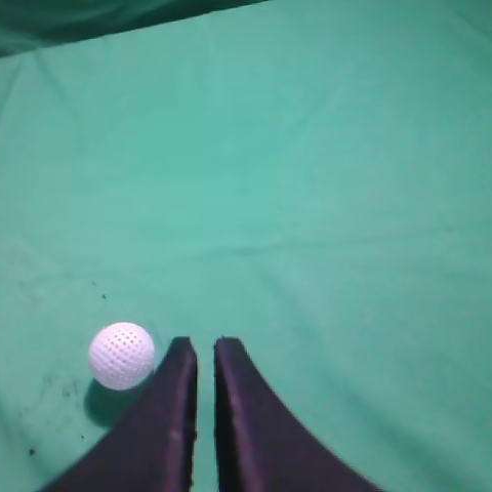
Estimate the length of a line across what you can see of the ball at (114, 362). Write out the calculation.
Physical size ≈ 3.9 cm
Edge pixels: (97, 380), (145, 331)
Size in the image = √((145 − 97)² + (380 − 331)²) = 69 px
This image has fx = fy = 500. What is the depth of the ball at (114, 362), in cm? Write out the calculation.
Depth = focal length × physical size / size in the image = 500 × 3.9 / 69 = 28.3 cm
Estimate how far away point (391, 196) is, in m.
0.366
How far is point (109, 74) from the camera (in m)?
0.552
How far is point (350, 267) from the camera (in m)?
0.337
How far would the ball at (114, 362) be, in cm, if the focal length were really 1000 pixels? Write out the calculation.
Depth = focal length × physical size / size in the image = 1000 × 3.9 / 69 = 56.5 cm
